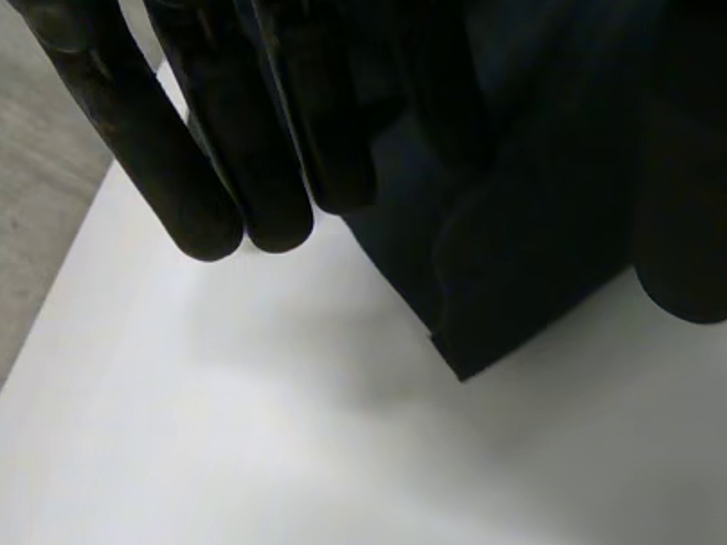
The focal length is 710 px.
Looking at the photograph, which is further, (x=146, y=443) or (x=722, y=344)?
(x=146, y=443)

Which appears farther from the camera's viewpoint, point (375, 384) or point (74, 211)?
point (74, 211)

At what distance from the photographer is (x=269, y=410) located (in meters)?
0.236

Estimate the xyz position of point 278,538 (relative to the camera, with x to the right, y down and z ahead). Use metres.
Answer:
(-0.025, 0.077, 0.203)

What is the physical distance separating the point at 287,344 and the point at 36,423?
0.738ft

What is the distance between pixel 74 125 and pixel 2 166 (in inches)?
2.27

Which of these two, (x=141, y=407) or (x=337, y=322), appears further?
(x=141, y=407)

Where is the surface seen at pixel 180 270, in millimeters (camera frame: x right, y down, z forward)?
(-87, -1, 342)

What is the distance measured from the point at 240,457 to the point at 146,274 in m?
0.169

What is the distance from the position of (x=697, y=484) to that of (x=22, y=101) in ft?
1.636

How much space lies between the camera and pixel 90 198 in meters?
0.521

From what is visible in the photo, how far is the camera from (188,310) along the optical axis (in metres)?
0.317

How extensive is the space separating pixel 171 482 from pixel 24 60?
1.192 ft

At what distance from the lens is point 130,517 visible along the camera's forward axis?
272 millimetres

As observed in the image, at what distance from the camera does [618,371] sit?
0.482 ft

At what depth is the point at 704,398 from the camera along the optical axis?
13.1cm

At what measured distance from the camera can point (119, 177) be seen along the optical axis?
0.497 m

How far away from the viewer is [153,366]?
31.7 cm

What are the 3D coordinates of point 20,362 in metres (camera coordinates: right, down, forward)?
(-0.224, 0.059, 0.472)

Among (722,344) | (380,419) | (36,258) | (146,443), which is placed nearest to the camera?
(722,344)

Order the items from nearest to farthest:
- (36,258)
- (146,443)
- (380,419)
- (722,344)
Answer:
1. (722,344)
2. (380,419)
3. (146,443)
4. (36,258)

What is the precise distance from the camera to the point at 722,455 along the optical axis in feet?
0.406
